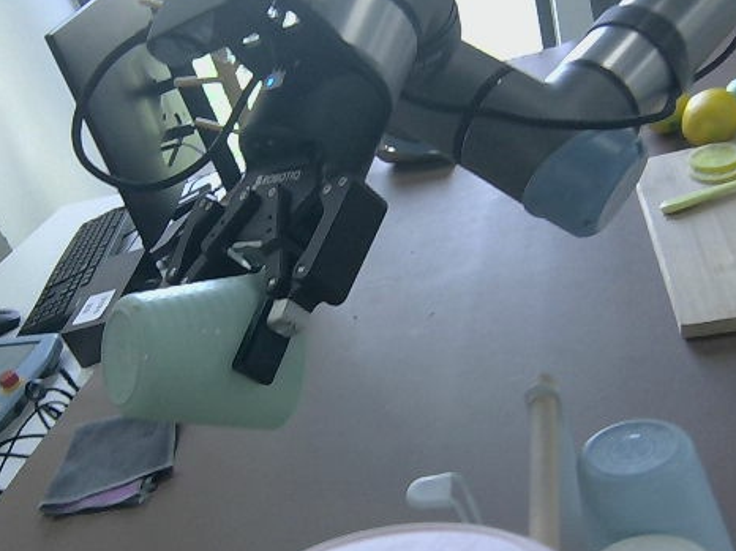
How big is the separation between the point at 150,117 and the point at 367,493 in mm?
843

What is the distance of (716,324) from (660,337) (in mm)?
46

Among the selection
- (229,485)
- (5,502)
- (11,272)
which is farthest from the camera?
(11,272)

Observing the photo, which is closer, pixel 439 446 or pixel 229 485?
pixel 439 446

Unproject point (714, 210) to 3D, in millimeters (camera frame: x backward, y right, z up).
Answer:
(-769, 362, 67)

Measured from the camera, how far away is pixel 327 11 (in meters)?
0.39

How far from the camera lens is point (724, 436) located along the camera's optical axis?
21.29 inches

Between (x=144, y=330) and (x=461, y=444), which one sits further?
(x=461, y=444)

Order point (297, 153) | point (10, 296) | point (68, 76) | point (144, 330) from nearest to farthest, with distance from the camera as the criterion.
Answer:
point (144, 330) < point (297, 153) < point (68, 76) < point (10, 296)

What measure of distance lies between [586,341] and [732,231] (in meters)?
0.20

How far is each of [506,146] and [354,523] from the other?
1.060 ft

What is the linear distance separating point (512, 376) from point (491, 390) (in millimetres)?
24

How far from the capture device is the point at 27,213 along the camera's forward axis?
8.472 ft

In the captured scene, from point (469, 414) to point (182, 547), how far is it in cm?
27.4

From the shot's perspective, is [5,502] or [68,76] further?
[68,76]

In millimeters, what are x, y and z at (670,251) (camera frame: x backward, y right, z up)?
(-734, 302, 23)

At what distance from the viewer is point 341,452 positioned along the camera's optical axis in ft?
2.15

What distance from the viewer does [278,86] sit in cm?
38.7

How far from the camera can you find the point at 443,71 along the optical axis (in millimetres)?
443

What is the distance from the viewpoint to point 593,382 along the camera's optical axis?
0.63 meters

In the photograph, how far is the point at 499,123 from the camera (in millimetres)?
438

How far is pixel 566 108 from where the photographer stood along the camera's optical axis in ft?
1.43

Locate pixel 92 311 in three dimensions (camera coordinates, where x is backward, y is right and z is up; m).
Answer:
(-1.163, -0.435, -0.058)
